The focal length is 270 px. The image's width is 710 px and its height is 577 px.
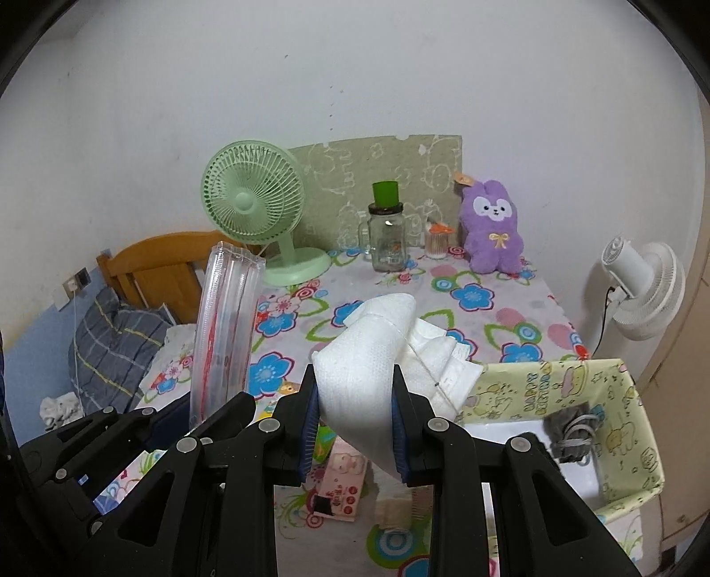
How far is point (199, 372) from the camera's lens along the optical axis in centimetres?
11.5

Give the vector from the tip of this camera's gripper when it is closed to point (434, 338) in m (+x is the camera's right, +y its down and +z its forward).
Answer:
(0.039, -0.020, 0.001)

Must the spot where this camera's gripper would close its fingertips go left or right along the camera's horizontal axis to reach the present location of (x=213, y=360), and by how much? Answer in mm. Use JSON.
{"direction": "left", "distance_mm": 68}

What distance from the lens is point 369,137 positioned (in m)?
0.546

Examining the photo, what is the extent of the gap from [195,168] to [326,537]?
883 mm

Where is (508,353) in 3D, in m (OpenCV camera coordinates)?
(0.221, 0.070, 0.339)

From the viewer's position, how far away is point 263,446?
67 millimetres

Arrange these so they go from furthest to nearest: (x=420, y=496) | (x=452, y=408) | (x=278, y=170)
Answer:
1. (x=278, y=170)
2. (x=420, y=496)
3. (x=452, y=408)

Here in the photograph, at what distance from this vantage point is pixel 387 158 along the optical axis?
1.865ft

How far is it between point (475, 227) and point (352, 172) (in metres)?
0.313

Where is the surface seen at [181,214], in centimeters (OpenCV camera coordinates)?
(-55.9, -29.2, 73.0)

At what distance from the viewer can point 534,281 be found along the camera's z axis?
477 mm

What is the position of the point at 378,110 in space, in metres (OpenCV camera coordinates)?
(0.059, -0.437, 0.503)

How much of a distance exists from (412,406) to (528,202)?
2.249 feet

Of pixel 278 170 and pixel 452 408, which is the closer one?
pixel 452 408

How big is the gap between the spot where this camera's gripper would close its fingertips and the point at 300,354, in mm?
286

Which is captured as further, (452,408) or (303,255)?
(303,255)

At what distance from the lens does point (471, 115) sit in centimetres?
46.6

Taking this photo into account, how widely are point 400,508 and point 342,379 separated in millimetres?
183

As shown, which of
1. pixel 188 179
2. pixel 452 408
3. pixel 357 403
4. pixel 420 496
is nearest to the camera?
pixel 357 403

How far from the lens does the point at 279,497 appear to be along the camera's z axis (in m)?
0.221

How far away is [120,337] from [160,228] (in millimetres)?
440

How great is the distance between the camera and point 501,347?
13.86 inches

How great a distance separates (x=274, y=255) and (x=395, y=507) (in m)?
0.689

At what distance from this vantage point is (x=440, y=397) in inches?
4.70

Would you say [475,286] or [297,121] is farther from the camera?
[297,121]

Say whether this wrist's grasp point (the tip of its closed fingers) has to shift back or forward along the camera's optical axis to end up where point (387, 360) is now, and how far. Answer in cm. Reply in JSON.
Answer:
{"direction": "back", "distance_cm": 2.0}
